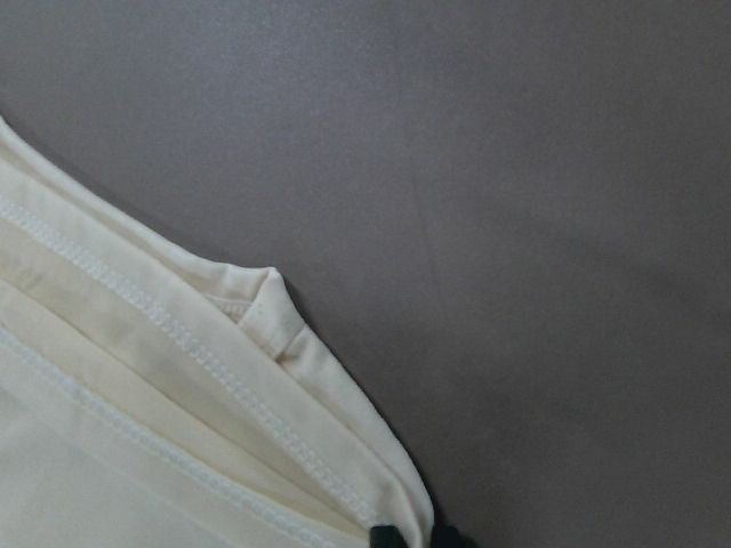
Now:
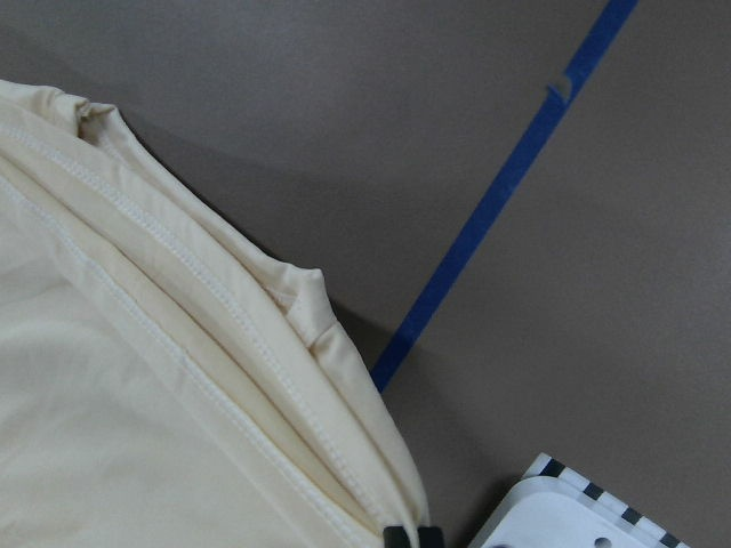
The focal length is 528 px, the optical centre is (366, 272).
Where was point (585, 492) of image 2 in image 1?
out of view
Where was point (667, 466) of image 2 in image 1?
out of view
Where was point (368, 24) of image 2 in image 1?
out of view
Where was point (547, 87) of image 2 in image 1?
out of view
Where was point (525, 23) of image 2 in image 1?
out of view
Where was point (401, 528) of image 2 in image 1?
moved
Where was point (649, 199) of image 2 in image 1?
out of view
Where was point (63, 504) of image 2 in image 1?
out of view
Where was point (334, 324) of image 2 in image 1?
moved
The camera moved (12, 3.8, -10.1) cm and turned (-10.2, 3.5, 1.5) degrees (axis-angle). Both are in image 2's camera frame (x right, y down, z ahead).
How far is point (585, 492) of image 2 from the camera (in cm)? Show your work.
In image 1: out of view, so can't triangulate
Depth by eye ≈ 23.5 cm
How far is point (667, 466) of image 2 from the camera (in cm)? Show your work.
In image 1: out of view, so can't triangulate
Depth by eye ≈ 23.0 cm
